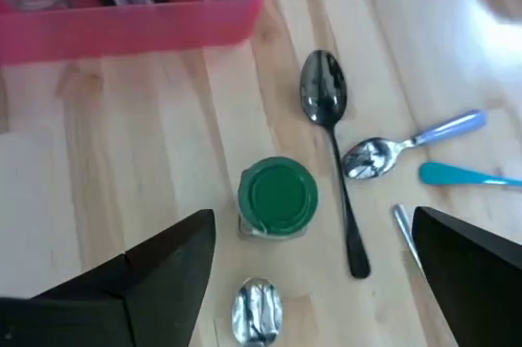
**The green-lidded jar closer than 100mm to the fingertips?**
yes

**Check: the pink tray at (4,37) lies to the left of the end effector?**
yes

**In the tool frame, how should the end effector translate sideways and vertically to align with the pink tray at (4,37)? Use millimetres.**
221mm left and 60mm up

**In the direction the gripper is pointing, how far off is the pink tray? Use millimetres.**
approximately 172mm

